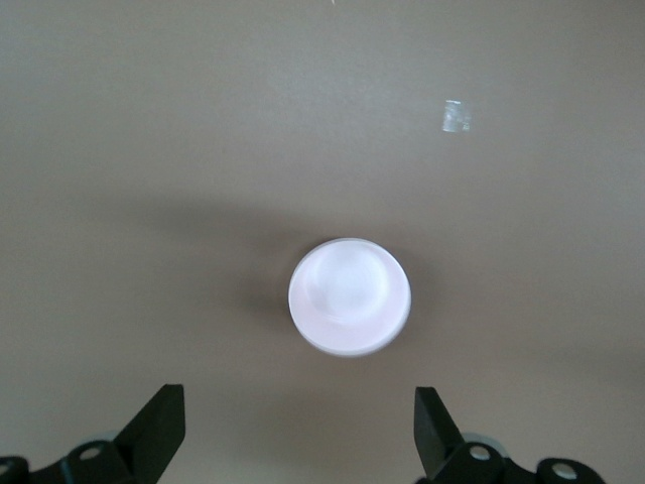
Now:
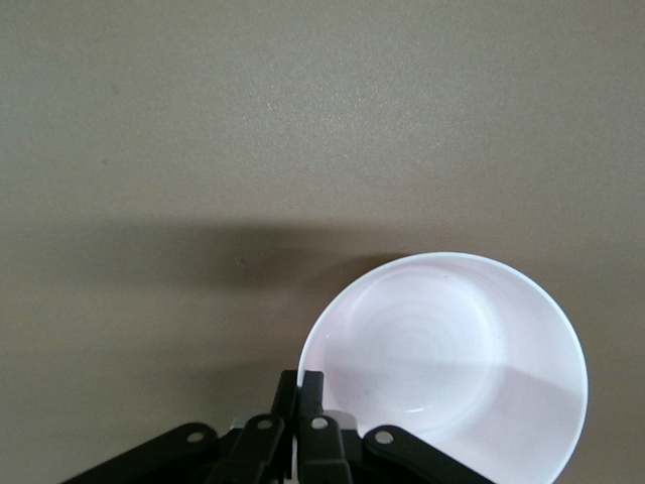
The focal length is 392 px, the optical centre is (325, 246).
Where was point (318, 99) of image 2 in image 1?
[310, 157]
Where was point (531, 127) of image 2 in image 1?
[399, 180]
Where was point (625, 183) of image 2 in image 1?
[438, 209]
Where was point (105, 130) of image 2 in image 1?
[219, 158]
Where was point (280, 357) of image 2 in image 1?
[279, 265]
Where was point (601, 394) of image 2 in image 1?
[421, 302]
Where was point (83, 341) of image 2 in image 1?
[194, 246]
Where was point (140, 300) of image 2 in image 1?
[222, 232]
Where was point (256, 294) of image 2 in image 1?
[273, 236]
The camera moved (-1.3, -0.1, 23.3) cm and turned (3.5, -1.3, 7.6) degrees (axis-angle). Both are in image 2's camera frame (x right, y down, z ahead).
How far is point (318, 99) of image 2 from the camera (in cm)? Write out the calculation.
Same point in image 1: (310, 157)
Lens distortion: small
Corrected for the turn = (310, 157) rotated by (-3.5, 1.3, -7.6) degrees = (309, 184)
Parallax in y = 184 - 99 = 85 px
Pixels from centre = 184 - 246 = -62 px
Depth = (focal length * move down - pixels from centre * move ahead) / parallax = (392 * (-0.1) - (-62) * 23.3) / 85 = (-39.2 - (-1444.6)) / 85 = 1405.4 / 85 = 16.5 cm
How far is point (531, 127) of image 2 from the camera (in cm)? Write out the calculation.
Same point in image 1: (399, 180)
Lens distortion: small
Corrected for the turn = (399, 180) rotated by (-3.5, 1.3, -7.6) degrees = (400, 194)
Parallax in x = 400 - 531 = -131 px
Pixels from centre = 400 - 325 = 75 px
Depth = (focal length * move right - pixels from centre * move ahead) / parallax = (392 * (-1.3) - 75 * 23.3) / (-131) = (-509.6 - 1747.5) / (-131) = -2257.1 / (-131) = 17.2 cm
